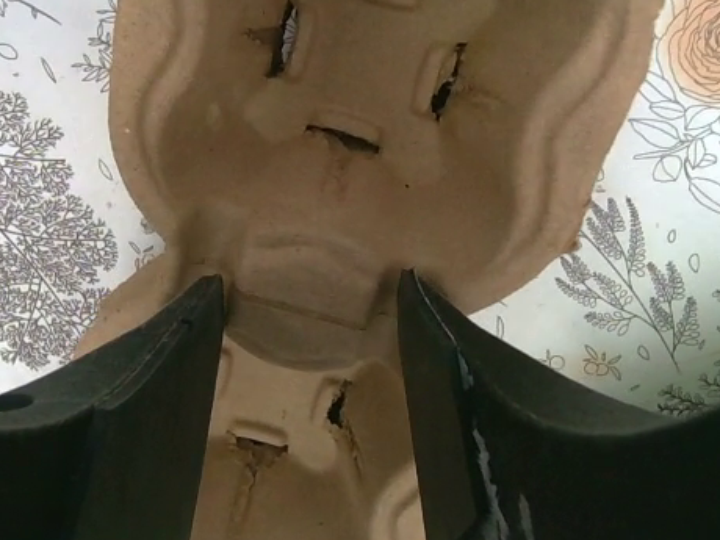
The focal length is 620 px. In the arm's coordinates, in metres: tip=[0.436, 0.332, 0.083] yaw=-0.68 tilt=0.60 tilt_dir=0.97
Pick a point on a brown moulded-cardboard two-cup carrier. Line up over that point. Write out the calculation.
Brown moulded-cardboard two-cup carrier: at (384, 30)
Going straight down, the gripper lands at: (311, 289)
Error right in the image ≈ 0.017 m
Error up in the image ≈ 0.060 m
Image right, in the arm's axes = (cos(yaw), sin(yaw)) = (cos(-0.68), sin(-0.68)) = (0.778, -0.629)
Image up, in the arm's axes = (-sin(yaw), cos(yaw)) = (0.629, 0.778)
Move = error right × image right + error up × image up = 0.017 × (0.778, -0.629) + 0.060 × (0.629, 0.778) = (0.051, 0.036) m
New position = tip + move = (0.436, 0.332) + (0.051, 0.036) = (0.487, 0.368) m
Distance to move = √(0.051² + 0.036²) = 0.062 m
Lined up already (within 0.02 m)? 0.062 ≥ 0.02, so no
